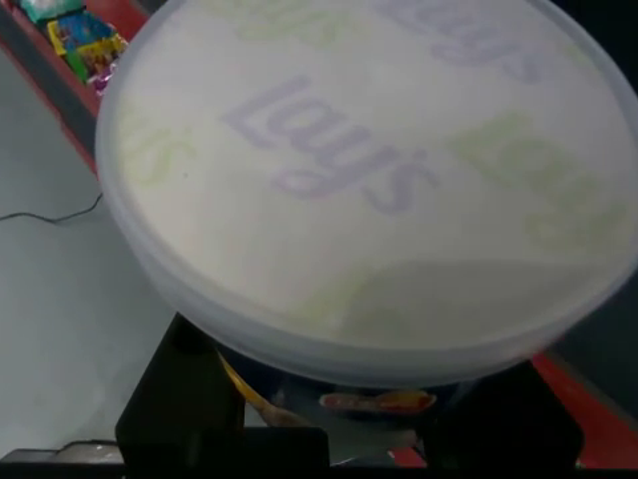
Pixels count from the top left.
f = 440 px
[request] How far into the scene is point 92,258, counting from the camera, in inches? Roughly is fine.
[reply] About 50 in from the camera.
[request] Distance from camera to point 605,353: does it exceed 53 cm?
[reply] no
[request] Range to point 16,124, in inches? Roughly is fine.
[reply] Around 59 in.
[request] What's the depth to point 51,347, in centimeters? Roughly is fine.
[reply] Roughly 115 cm.
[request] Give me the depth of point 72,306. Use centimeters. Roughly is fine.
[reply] 121 cm from the camera.
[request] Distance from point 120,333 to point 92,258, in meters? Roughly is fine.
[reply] Straight line: 0.26 m.
